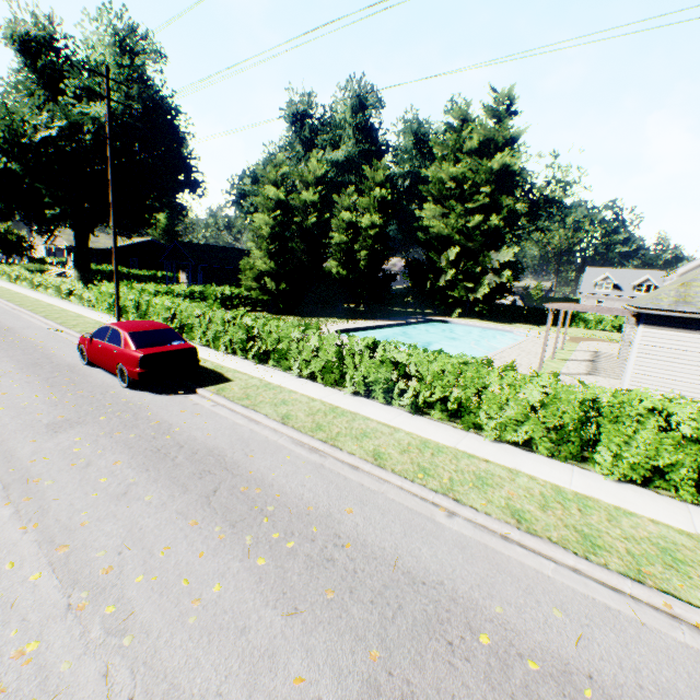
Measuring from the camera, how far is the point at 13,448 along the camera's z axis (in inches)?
253

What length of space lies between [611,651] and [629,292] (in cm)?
6627

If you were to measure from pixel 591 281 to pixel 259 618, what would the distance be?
70176mm

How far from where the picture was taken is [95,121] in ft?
96.5

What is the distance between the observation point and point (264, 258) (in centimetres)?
2781

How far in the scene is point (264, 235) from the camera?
1115 inches

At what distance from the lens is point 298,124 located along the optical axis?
1857 inches

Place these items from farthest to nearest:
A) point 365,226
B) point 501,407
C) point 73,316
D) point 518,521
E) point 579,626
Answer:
point 365,226 > point 73,316 > point 501,407 > point 518,521 > point 579,626

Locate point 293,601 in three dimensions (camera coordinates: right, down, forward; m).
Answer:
(-0.63, 2.83, 3.94)

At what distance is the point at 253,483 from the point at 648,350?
15.5 m

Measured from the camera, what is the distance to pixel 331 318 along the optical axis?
98.4ft

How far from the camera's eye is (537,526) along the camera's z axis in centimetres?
541

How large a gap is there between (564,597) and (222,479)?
5.23 meters

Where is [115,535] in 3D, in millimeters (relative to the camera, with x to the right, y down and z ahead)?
(-3111, 2458, 4641)

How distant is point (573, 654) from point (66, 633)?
5097 mm

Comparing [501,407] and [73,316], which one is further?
[73,316]

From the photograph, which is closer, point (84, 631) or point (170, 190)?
point (84, 631)

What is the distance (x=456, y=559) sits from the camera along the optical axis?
15.6 ft

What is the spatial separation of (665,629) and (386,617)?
324cm

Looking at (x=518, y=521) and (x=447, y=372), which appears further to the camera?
(x=447, y=372)

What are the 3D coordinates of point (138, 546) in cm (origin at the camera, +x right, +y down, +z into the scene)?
(-272, 252, 450)

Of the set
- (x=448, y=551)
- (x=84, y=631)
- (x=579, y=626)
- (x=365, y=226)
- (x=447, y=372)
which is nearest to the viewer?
(x=84, y=631)

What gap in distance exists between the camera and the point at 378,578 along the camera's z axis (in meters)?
4.36
